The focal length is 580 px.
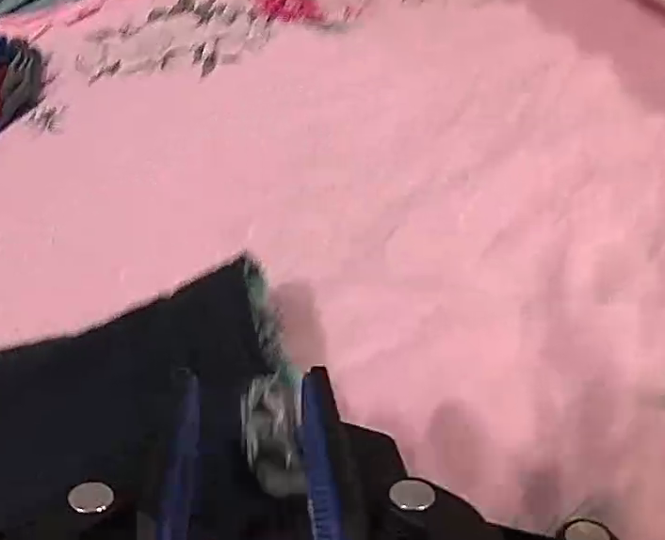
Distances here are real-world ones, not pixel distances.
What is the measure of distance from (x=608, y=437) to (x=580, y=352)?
0.037m

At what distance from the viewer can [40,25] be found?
1.978ft

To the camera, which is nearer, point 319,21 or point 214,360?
point 214,360

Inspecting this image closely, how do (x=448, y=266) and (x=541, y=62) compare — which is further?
(x=541, y=62)

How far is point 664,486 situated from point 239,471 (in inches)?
5.27

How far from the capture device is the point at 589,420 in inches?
7.10

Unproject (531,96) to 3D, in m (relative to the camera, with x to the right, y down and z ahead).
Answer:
(0.116, -0.096, 0.308)

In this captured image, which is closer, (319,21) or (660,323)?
(660,323)

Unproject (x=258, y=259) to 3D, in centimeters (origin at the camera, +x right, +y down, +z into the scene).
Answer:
(-3.3, -0.5, 25.9)

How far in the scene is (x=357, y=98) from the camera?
343 millimetres

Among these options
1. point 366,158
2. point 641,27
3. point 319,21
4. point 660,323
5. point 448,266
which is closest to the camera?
point 660,323

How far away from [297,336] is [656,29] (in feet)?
1.091

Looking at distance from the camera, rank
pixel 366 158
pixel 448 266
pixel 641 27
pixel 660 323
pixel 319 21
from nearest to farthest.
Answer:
pixel 660 323 < pixel 448 266 < pixel 366 158 < pixel 641 27 < pixel 319 21

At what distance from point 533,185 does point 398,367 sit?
0.362 ft

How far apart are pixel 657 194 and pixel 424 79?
167 mm

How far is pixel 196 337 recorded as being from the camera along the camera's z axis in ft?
0.679

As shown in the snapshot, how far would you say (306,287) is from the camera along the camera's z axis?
0.244 m

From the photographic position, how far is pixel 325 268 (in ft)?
0.814

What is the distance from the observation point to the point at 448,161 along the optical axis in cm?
27.6

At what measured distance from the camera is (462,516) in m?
0.077

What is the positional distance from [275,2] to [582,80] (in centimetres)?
30.8

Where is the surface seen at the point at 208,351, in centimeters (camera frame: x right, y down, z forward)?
(-4.3, 2.9, 20.1)

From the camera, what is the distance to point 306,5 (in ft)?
1.597
